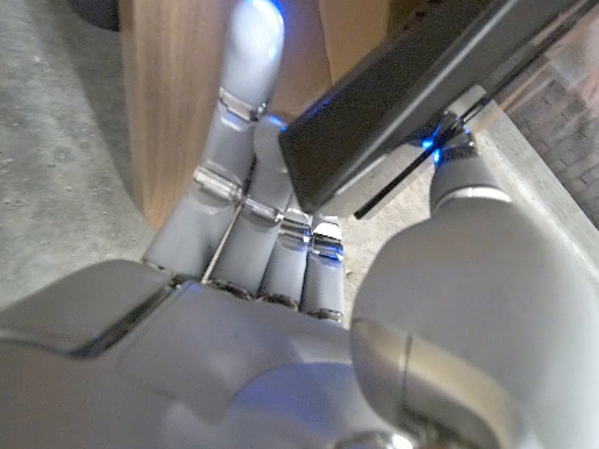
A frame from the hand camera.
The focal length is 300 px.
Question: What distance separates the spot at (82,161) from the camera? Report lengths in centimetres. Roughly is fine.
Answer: Roughly 30 centimetres.

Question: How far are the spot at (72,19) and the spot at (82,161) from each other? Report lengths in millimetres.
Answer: Roughly 188 millimetres.

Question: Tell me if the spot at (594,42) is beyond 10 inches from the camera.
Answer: Yep.

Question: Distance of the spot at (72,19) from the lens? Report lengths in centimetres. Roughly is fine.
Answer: Roughly 38 centimetres.

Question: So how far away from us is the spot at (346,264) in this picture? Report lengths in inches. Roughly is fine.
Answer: Roughly 14 inches.

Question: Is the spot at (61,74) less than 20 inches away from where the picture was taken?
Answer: Yep.

